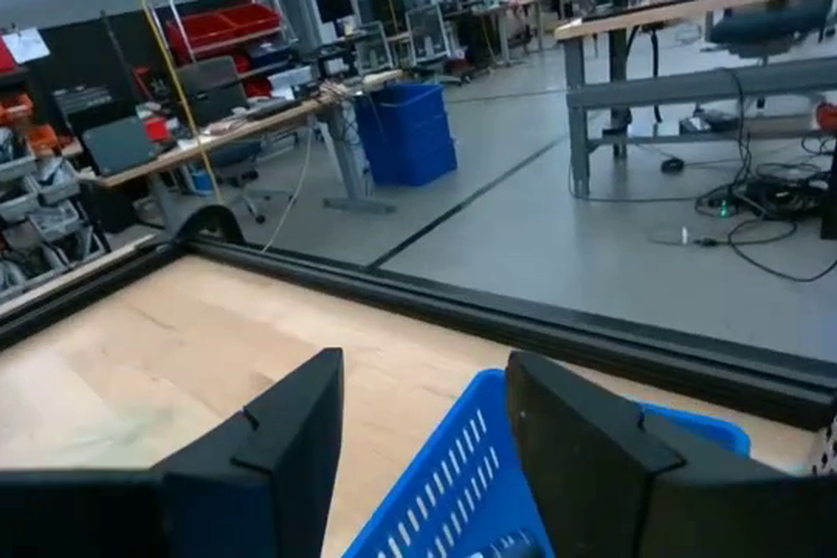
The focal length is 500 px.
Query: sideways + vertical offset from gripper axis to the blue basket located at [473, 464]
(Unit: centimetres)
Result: 3.7 centimetres to the right, then 11.3 centimetres down
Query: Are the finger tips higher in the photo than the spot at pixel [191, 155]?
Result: no
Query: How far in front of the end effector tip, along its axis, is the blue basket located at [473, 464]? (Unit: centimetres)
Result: 10.2 centimetres
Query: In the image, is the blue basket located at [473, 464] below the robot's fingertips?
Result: yes
